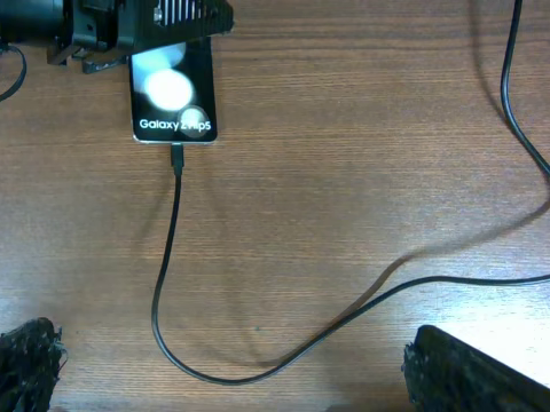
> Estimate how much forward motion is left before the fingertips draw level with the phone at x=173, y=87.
approx. 26.5cm
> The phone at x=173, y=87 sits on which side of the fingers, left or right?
left
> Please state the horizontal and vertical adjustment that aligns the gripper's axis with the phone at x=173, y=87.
left: 5.7cm, up: 3.0cm
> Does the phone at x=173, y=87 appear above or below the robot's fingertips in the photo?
above
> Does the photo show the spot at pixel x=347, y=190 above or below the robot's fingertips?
above
